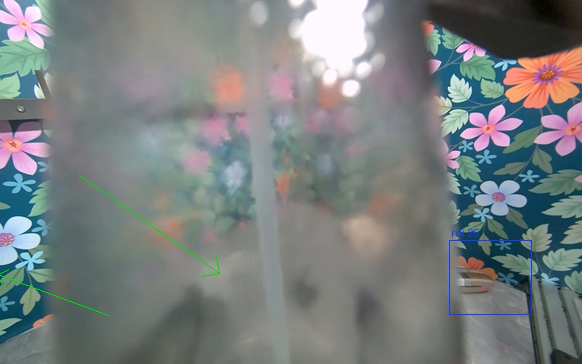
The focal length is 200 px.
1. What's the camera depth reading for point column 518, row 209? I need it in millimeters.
485 millimetres, roughly.
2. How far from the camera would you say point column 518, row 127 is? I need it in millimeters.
Roughly 454 millimetres from the viewpoint.
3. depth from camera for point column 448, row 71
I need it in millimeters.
Estimated at 512 millimetres.
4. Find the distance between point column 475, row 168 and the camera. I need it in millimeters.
521 millimetres from the camera.
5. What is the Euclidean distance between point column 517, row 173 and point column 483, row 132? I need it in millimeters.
My estimate is 114 millimetres.
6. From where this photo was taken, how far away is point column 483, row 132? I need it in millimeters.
496 millimetres, roughly.
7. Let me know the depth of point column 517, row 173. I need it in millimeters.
That's 472 millimetres.
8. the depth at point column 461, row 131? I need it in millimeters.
521 millimetres from the camera.
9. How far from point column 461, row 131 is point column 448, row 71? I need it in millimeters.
~147 millimetres
